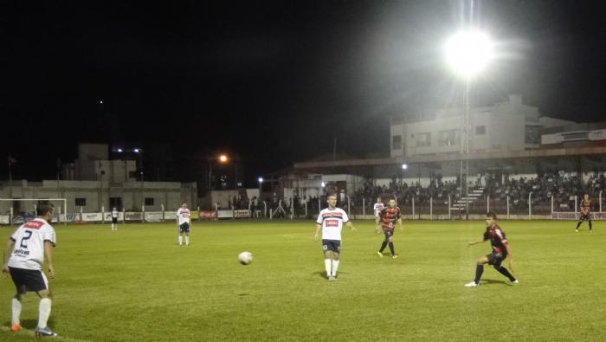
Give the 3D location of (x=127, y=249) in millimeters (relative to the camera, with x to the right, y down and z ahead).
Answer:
(-7949, 3572, 30141)

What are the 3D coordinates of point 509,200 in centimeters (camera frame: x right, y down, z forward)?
(1940, 277, 6247)

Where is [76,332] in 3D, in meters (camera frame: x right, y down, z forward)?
(-3.72, 2.66, 10.92)

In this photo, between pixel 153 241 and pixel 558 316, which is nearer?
pixel 558 316

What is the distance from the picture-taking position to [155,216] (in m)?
75.1

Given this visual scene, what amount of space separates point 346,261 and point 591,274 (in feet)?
25.9

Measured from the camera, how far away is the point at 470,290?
1495 centimetres

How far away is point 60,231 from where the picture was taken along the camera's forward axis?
169 ft

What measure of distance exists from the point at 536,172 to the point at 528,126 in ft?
39.0

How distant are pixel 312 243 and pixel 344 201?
44.4 metres

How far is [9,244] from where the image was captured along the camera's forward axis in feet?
35.6

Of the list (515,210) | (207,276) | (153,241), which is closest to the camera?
(207,276)

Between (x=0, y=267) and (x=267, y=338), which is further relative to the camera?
(x=0, y=267)

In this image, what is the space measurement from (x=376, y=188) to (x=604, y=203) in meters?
27.9

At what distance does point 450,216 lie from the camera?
2562 inches

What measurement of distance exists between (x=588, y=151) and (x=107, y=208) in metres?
53.4

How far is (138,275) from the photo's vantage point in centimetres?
1911

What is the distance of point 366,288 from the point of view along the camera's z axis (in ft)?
51.1

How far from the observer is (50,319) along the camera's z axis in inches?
478

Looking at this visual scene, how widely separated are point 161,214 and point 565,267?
6110 centimetres

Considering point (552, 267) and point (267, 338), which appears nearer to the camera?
point (267, 338)

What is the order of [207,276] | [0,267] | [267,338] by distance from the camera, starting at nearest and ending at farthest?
[267,338] < [207,276] < [0,267]

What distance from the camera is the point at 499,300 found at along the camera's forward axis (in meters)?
13.6
